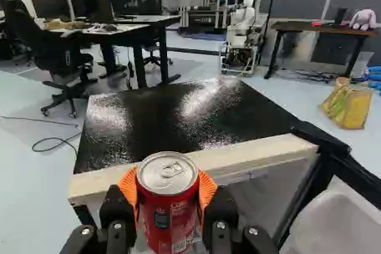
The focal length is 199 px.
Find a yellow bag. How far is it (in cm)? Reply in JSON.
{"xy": [348, 103], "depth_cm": 173.0}
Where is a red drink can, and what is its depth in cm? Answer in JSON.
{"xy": [168, 217], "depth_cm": 15.6}
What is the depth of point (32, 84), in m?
3.057
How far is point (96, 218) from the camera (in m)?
0.338
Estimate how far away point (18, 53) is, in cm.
464.9
